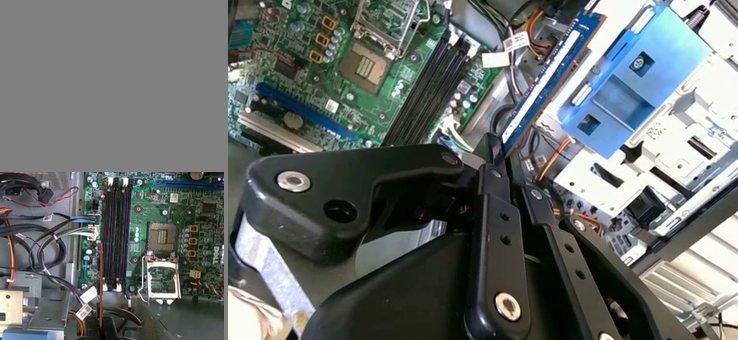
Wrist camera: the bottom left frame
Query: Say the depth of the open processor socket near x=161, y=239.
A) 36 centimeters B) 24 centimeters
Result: A)
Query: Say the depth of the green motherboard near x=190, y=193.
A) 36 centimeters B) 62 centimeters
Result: A)
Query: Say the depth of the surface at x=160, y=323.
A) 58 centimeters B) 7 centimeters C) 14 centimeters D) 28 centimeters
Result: D)
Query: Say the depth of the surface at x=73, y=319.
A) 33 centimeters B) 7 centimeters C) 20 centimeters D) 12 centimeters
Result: A)
